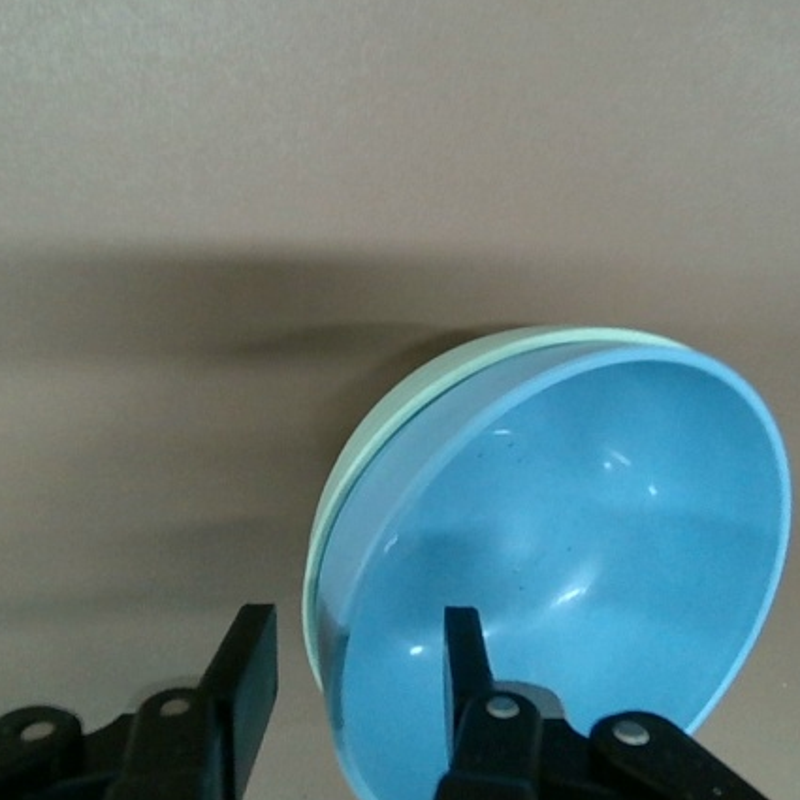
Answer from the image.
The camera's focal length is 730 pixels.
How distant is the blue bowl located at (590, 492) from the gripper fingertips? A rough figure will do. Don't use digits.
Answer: nine centimetres
